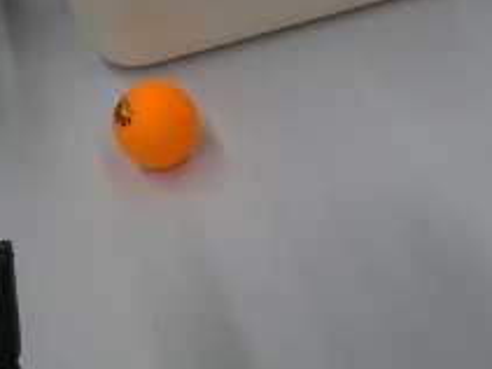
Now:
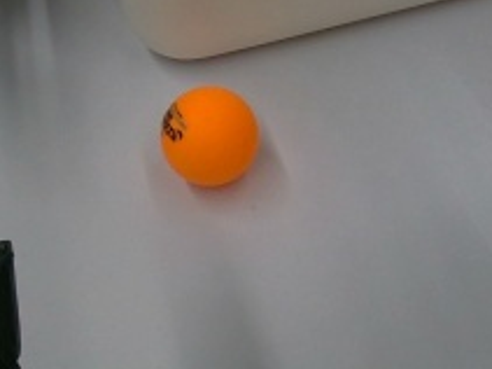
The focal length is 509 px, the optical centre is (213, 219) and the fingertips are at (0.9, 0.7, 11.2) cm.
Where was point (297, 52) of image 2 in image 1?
[232, 55]
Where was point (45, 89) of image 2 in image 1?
[9, 98]
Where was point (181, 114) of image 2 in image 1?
[129, 103]
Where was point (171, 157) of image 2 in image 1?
[123, 143]
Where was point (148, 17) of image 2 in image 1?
[97, 25]
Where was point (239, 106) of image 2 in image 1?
[180, 96]
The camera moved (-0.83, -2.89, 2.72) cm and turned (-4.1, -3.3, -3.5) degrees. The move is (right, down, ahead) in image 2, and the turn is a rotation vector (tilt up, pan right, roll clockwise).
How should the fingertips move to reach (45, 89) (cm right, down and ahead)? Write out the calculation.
In image 1: (9, 98)
Lens distortion: small
Corrected for the turn = (9, 98) rotated by (4.1, 3.3, 3.5) degrees = (47, 50)
Shift in y = 50 - 89 = -39 px
Pixels from centre = 50 - 219 = -169 px
Depth = (focal length * move down - pixels from centre * move ahead) / shift = (509 * (-2.89) - (-169) * 2.72) / (-39) = (-1471.01 - (-459.68)) / (-39) = -1011.33 / (-39) = 25.9 cm
Right of the camera = (x - centre x) * depth / focal length = (45 - 213) * 25.9 / 509 = -8.5 cm
Down from the camera = (y - centre y) * depth / focal length = (89 - 219) * 25.9 / 509 = -6.6 cm
From the fingertips = (right, down, depth) - fingertips = (-8.5, -6.6, 25.9) - (0.9, 0.7, 11.2) = (-9.4, -7.3, 14.7) cm
Is that point where the fingertips would close? no
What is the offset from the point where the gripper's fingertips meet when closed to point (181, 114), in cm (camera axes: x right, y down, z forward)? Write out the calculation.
In image 1: (129, 103)
Lens distortion: small
Corrected for the turn = (129, 103) rotated by (4.1, 3.3, 3.5) degrees = (166, 61)
Shift in y = 61 - 114 = -53 px
Pixels from centre = 61 - 219 = -158 px
Depth = (focal length * move down - pixels from centre * move ahead) / shift = (509 * (-2.89) - (-158) * 2.72) / (-53) = (-1471.01 - (-429.76)) / (-53) = -1041.25 / (-53) = 19.6 cm
Right of the camera = (x - centre x) * depth / focal length = (181 - 213) * 19.6 / 509 = -1.2 cm
Down from the camera = (y - centre y) * depth / focal length = (114 - 219) * 19.6 / 509 = -4.0 cm
From the fingertips = (right, down, depth) - fingertips = (-1.2, -4.0, 19.6) - (0.9, 0.7, 11.2) = (-2.1, -4.7, 8.4) cm
Is that point where the fingertips would close? no
